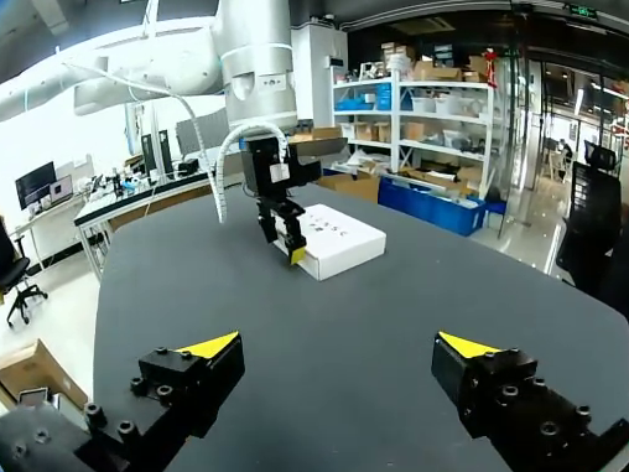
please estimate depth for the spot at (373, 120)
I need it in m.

approximately 3.289 meters

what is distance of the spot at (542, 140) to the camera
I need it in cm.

approximately 307.1 centimeters

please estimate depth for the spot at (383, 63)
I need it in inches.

approximately 110.8 inches

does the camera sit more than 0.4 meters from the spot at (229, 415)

no

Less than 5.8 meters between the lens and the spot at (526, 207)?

yes

